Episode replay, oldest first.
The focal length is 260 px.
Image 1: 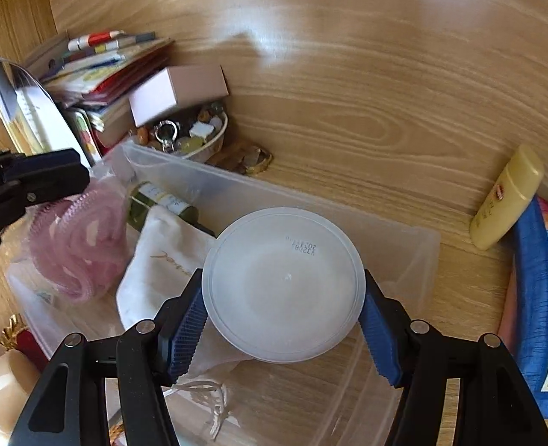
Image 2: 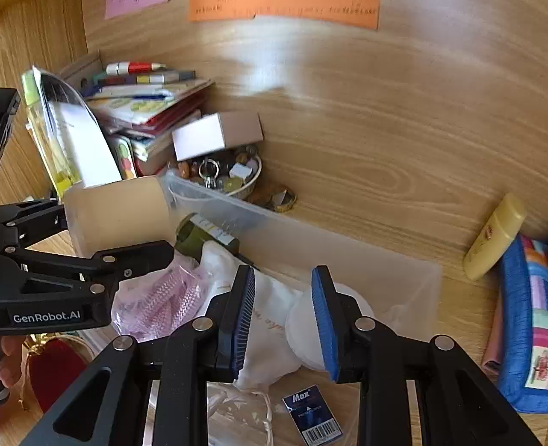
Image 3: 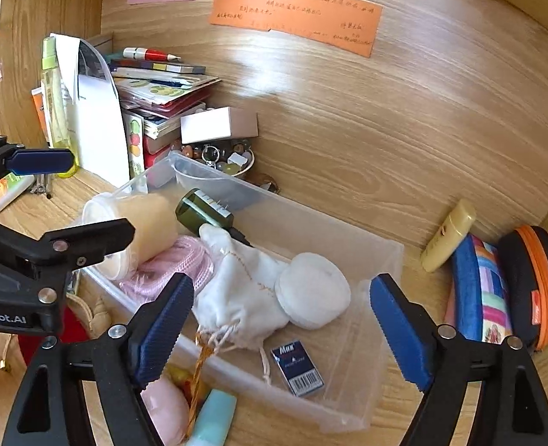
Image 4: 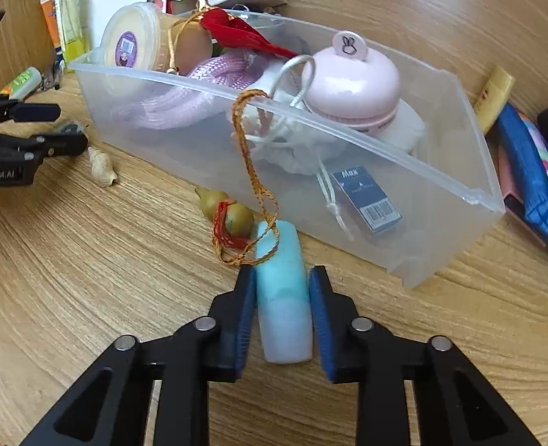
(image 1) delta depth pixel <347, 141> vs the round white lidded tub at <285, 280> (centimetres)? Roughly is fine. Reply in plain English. 14 cm.
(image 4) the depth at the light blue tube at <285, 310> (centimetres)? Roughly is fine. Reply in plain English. It's roughly 11 cm from the lens.
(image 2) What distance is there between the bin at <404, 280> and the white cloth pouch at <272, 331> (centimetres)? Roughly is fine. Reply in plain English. My estimate is 11 cm.
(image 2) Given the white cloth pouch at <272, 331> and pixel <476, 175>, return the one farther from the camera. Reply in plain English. Probably pixel <476, 175>.
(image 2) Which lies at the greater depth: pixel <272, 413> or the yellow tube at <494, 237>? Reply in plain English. Farther: the yellow tube at <494, 237>
